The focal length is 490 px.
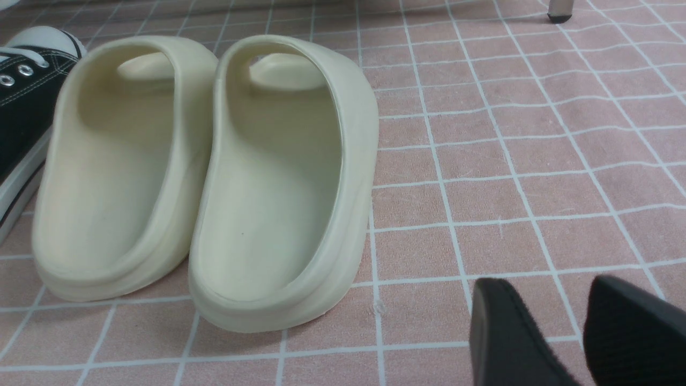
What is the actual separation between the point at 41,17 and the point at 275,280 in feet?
2.156

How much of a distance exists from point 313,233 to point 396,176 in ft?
0.302

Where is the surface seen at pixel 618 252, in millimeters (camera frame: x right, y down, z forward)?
(159, 30, 292)

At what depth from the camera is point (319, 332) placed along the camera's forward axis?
0.276 m

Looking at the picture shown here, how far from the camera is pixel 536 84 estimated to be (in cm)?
42.3

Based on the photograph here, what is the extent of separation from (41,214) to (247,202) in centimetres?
13.4

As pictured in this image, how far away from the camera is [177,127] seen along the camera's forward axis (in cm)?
31.0

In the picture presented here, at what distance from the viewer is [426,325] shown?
27.1 cm

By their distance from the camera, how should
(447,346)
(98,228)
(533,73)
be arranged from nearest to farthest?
(447,346) < (98,228) < (533,73)

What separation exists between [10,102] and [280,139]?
209 millimetres

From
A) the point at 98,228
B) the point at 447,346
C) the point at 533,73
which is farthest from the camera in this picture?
the point at 533,73

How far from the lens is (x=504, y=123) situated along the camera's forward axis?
392 mm

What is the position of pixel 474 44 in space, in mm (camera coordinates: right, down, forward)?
(119, -155, 481)

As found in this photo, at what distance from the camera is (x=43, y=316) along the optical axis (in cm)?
31.2

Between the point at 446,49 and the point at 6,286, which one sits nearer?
the point at 6,286

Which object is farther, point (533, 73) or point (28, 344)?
point (533, 73)

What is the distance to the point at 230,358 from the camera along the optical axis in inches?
10.71

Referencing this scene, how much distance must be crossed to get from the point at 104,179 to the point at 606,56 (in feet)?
1.419

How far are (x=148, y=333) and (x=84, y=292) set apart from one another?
0.158 feet

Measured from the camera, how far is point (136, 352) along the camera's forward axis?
0.928ft

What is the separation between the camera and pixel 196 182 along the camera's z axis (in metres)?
0.315

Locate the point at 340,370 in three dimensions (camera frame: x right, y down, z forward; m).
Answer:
(-0.007, 0.090, 0.258)

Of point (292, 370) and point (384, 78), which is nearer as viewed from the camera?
point (292, 370)
